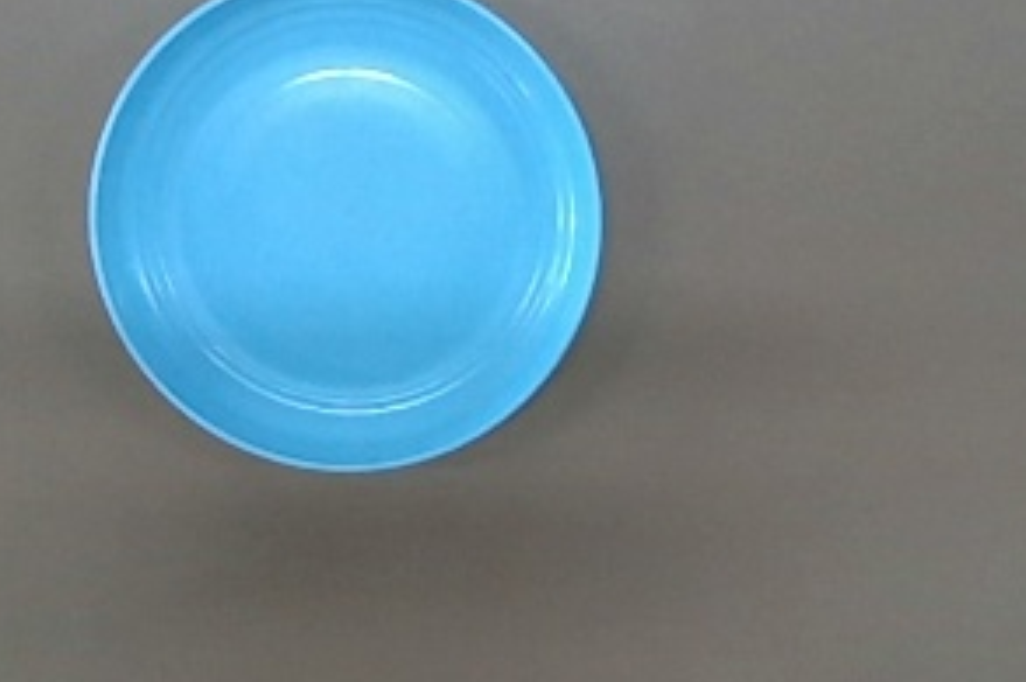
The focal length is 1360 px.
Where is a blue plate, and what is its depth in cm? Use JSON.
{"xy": [348, 218], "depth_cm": 54.2}
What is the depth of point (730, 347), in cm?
55.9
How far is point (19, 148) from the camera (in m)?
0.541
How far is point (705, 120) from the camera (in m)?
0.542
